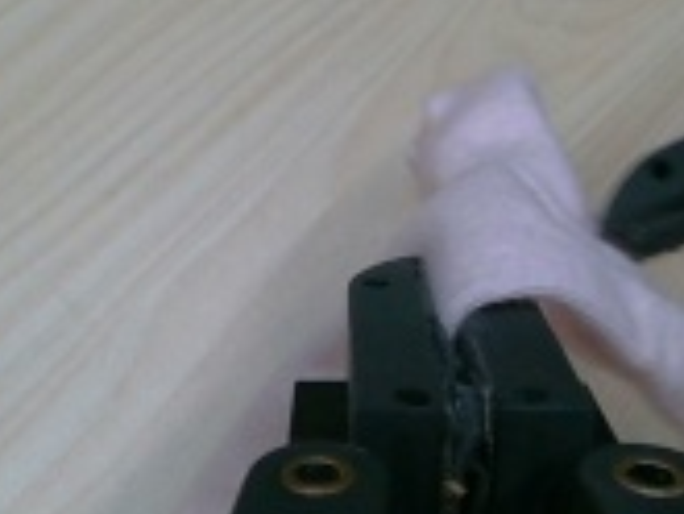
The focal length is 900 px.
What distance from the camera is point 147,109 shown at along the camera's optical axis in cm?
23.5

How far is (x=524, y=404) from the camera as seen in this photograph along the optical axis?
3.22 inches

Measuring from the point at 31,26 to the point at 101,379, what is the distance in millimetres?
110

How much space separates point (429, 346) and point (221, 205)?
0.439 ft

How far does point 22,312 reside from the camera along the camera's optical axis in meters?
0.20

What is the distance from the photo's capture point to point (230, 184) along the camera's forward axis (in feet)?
0.73

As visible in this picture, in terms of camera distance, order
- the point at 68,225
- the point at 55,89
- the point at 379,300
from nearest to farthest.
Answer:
1. the point at 379,300
2. the point at 68,225
3. the point at 55,89

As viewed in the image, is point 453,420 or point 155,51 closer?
point 453,420

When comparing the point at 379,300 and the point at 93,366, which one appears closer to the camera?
the point at 379,300

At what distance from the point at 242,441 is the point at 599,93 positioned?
13.9cm

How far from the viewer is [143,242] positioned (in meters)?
0.21

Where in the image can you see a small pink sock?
(511, 209)

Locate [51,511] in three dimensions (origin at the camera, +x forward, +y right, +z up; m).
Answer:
(0.177, -0.057, -0.050)

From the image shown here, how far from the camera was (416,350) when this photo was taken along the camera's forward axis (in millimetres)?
93

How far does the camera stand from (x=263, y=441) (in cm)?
18.7

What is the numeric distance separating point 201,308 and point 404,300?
10.3cm

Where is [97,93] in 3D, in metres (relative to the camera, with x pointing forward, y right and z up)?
(0.237, -0.064, 0.043)

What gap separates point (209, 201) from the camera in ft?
0.72
